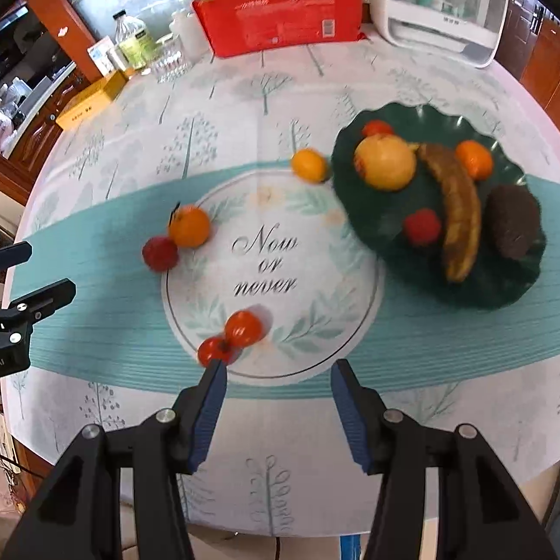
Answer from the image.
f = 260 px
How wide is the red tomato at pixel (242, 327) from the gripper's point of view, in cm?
approx. 3.0 cm
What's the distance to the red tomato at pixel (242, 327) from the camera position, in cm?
approx. 19.6 cm
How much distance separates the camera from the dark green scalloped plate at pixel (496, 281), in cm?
approx. 17.2 cm
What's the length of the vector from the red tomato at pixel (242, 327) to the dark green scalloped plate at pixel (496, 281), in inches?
approx. 8.7 in
